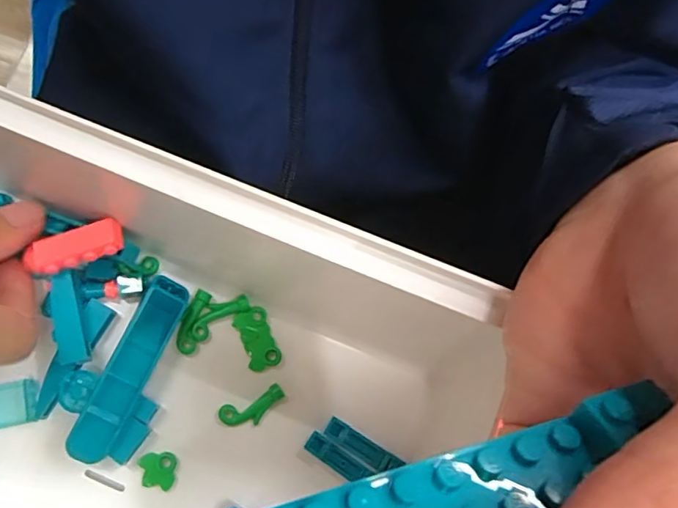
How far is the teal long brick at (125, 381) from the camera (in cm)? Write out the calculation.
Opposite edges: (185, 288), (90, 464)
True span ≈ 7.5 cm
Apparent span = √((185 − 90)² + (464 − 288)²) = 200 px
Focal length ≈ 560 px
Distance = focal length × true span / apparent span = 560 × 7.5 / 200 = 21.0 cm
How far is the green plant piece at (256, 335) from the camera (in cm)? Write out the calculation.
Opposite edges: (247, 308), (271, 368)
True span ≈ 2.5 cm
Apparent span = √((271 − 247)² + (368 − 308)²) = 65 px
Distance = focal length × true span / apparent span = 560 × 2.5 / 65 = 21.5 cm
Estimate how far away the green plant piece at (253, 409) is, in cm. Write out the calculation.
Opposite edges: (220, 422), (285, 395)
True span ≈ 2.7 cm
Apparent span = √((285 − 220)² + (422 − 395)²) = 70 px
Distance = focal length × true span / apparent span = 560 × 2.7 / 70 = 21.6 cm
